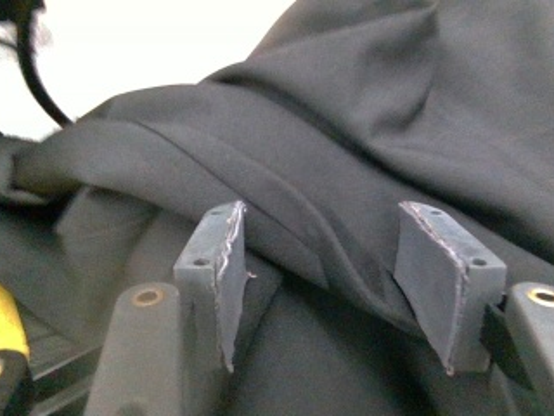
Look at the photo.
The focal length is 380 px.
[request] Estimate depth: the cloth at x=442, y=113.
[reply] about 168mm
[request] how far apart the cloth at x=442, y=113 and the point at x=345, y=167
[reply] about 56mm
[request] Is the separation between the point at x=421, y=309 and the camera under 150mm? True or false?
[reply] true
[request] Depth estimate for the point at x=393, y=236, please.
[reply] about 133mm
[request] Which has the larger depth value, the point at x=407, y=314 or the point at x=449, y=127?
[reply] the point at x=449, y=127
